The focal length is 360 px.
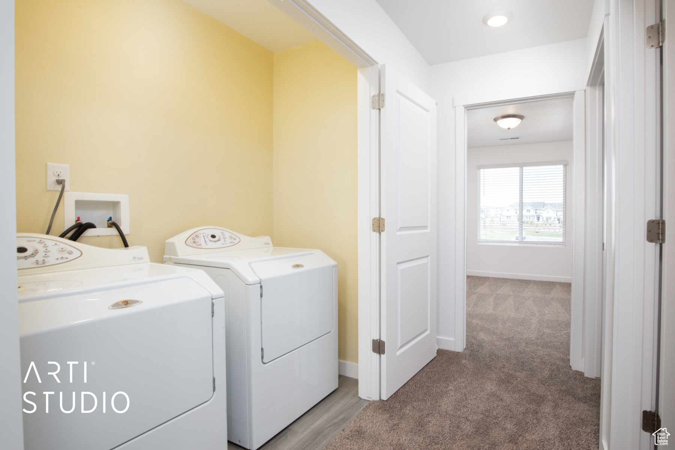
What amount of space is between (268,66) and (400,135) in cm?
123

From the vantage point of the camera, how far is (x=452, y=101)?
2.86 metres

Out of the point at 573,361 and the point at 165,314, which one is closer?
the point at 165,314

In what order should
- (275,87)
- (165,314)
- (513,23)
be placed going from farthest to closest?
(275,87) > (513,23) > (165,314)

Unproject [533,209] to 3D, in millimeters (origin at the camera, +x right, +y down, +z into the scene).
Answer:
(3361, -273, 6246)

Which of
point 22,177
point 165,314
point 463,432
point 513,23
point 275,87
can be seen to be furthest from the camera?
point 275,87

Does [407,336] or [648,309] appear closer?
[648,309]

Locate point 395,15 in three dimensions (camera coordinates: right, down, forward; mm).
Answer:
(348, -1267, 2203)

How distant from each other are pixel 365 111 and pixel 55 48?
1480mm

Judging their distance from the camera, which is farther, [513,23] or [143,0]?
[513,23]

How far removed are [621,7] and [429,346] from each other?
2.16 meters

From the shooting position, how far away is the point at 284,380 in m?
1.80

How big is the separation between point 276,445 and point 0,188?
1.56m

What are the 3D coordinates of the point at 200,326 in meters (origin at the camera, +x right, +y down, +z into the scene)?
(-0.50, 0.37, 1.33)

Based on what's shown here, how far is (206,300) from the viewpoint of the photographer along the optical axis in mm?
1359

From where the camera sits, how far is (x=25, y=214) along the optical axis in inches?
58.9

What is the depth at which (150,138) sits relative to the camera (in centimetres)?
195

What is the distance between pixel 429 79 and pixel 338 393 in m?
2.44

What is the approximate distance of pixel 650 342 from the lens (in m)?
1.31

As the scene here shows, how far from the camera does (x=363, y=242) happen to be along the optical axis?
6.97 ft

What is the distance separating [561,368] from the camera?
8.32 ft

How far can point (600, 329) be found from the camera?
2336 mm

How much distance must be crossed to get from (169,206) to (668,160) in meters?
2.24
